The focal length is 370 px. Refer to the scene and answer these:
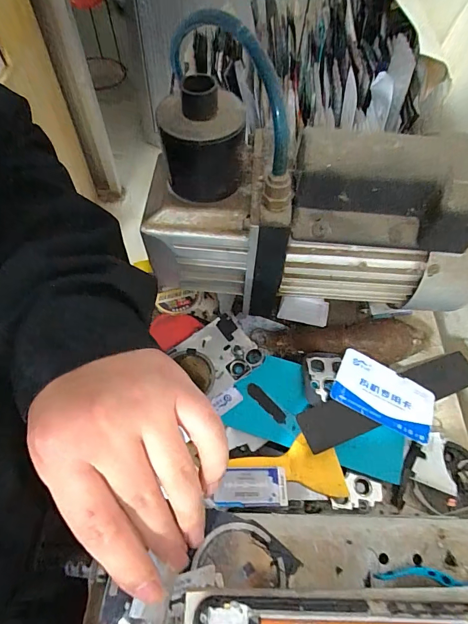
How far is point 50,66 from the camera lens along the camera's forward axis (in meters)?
1.14

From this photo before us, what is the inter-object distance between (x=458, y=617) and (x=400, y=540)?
6.6cm

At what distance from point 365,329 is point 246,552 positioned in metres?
0.21

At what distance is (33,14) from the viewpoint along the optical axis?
1.03m

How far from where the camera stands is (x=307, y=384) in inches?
12.82

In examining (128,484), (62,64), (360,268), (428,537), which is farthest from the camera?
(62,64)

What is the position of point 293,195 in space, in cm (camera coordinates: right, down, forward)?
(4.1, -8.1, 25.6)

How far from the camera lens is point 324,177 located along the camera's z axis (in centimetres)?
24.3

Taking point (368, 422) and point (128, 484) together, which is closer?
point (128, 484)

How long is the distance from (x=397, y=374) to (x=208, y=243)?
20.8 cm

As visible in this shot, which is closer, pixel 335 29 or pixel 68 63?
pixel 335 29

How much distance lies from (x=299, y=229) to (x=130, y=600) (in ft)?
0.81

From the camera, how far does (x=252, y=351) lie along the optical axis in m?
0.34

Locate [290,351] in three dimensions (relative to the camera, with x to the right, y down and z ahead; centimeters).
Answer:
(5.3, 3.7, 34.7)

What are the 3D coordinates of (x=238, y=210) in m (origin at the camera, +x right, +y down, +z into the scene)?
(0.003, -0.070, 0.257)

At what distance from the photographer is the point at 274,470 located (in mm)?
280

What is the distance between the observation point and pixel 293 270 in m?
0.29

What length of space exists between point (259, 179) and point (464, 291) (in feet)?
0.60

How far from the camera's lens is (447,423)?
0.33 meters

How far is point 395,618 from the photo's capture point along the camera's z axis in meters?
0.15

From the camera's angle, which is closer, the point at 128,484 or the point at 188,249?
the point at 128,484

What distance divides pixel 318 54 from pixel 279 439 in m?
0.71

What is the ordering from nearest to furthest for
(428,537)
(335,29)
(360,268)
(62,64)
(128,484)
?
(128,484), (428,537), (360,268), (335,29), (62,64)
